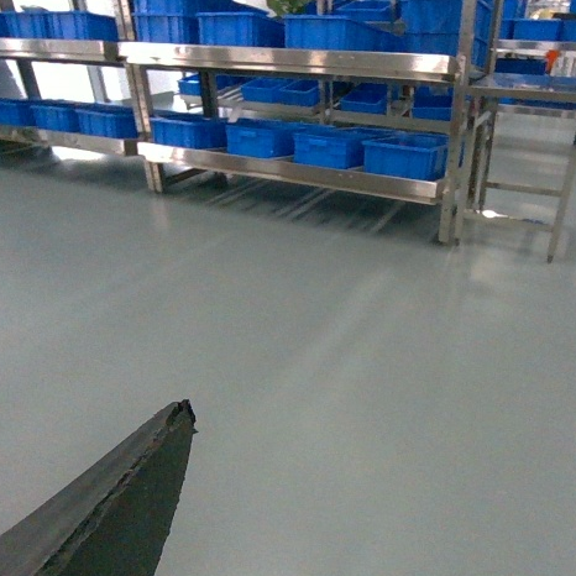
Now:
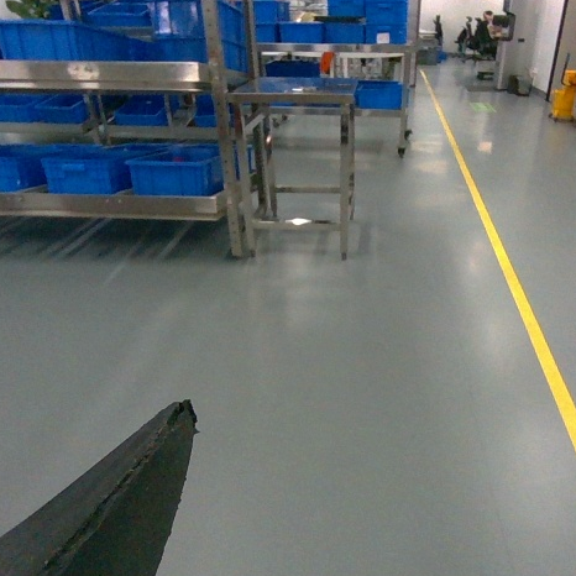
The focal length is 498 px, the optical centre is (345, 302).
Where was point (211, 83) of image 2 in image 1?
[455, 75]
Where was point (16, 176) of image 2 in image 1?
[271, 145]
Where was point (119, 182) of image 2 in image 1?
[352, 159]
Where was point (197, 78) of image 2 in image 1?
[444, 70]
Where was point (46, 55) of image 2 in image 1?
[319, 44]
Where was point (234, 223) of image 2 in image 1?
[447, 210]
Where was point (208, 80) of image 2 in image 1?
[453, 73]
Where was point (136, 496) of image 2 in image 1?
on the gripper
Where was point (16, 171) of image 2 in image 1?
[271, 141]
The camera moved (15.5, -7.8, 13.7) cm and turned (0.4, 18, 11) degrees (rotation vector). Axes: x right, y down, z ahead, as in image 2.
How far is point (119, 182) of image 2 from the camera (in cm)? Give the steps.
Match in image 1: (352, 159)
Lens distortion: small
With the camera's turn undone = (352, 159) rotated by (-0.4, -18, -11) degrees = (163, 172)
Shift in x = 163 - 119 = 44 px
Pixels from centre = 163 - 345 = -182 px
Depth = (focal length * move right - pixels from centre * move ahead) / shift = (498 * 15.5 - (-182) * 13.7) / 44 = (7719 - (-2493.4)) / 44 = 10212.4 / 44 = 232.1 cm
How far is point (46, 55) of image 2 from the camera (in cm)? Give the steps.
Match in image 1: (319, 44)
Lens distortion: small
With the camera's turn undone = (319, 44) rotated by (-0.4, -18, -11) degrees = (101, 53)
Shift in x = 101 - 46 = 55 px
Pixels from centre = 101 - 345 = -244 px
Depth = (focal length * move right - pixels from centre * move ahead) / shift = (498 * 15.5 - (-244) * 13.7) / 55 = (7719 - (-3342.8)) / 55 = 11061.8 / 55 = 201.1 cm
